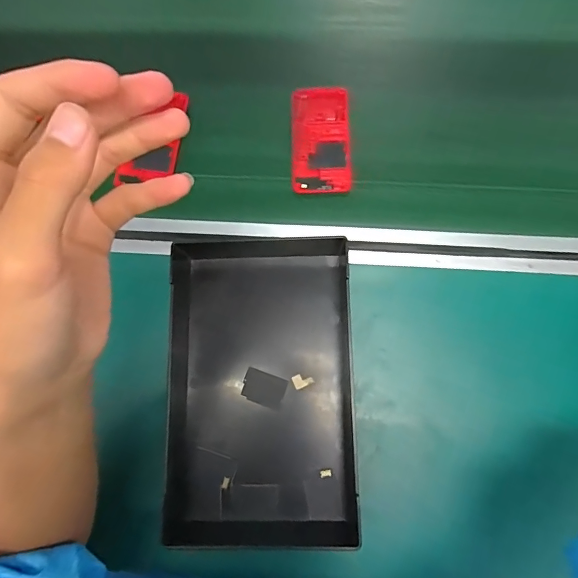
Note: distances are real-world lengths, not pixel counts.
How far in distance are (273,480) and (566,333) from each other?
1.051 ft

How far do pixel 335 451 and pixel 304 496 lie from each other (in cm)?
4.7

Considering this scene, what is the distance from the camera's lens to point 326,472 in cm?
37.5

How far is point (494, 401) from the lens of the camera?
403mm

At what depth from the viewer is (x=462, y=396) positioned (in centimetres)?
39.9

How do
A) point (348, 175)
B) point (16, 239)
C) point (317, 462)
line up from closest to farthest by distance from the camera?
point (16, 239) < point (317, 462) < point (348, 175)

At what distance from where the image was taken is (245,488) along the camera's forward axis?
1.224ft

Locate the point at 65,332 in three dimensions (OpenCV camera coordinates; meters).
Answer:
(-0.098, 0.019, 0.181)

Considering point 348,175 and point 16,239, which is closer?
point 16,239

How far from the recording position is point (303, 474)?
0.377 metres

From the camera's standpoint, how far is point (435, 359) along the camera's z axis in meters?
0.405

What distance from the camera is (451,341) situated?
40.9 centimetres

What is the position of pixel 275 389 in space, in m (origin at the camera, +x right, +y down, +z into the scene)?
(-0.013, 0.095, 0.393)

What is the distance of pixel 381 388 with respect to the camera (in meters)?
0.399

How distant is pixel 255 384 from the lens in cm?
39.2

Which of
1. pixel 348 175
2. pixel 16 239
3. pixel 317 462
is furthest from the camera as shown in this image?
pixel 348 175

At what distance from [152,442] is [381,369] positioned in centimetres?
23.1

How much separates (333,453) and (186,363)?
0.164 m

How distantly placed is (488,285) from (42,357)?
389 mm

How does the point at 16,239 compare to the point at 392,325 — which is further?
the point at 392,325

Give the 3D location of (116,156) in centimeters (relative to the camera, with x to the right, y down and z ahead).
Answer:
(-9.1, -7.0, 21.7)

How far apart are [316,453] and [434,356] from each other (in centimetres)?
14.8

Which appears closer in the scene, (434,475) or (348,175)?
(434,475)
